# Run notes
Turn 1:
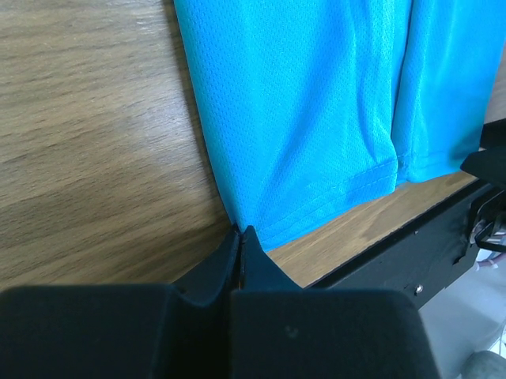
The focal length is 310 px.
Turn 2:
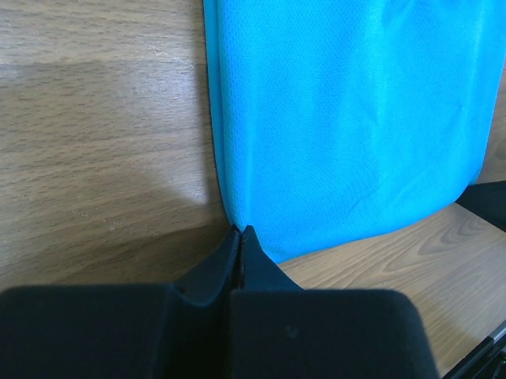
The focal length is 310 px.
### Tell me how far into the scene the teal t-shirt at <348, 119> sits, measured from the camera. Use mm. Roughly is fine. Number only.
163

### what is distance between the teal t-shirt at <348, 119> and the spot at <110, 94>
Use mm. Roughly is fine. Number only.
114

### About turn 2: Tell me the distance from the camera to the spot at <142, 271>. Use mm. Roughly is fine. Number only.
131

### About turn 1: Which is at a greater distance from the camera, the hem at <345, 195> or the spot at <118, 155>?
hem at <345, 195>

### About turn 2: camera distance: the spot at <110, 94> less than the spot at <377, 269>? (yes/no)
yes

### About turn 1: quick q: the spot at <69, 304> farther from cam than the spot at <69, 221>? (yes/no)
no

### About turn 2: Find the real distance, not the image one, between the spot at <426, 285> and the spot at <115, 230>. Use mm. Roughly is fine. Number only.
274

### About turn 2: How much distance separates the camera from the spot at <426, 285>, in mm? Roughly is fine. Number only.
281

